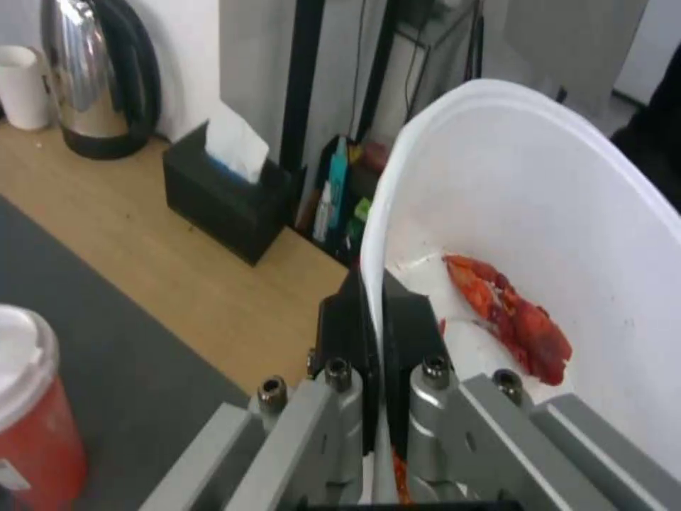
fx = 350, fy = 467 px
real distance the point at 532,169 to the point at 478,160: 3 centimeters
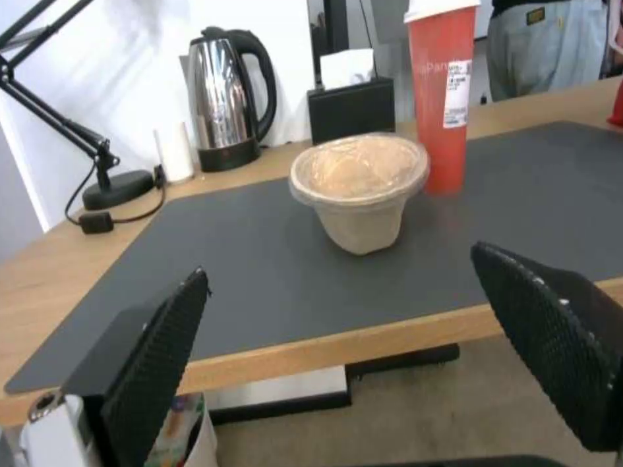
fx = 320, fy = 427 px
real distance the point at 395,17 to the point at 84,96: 155 centimeters
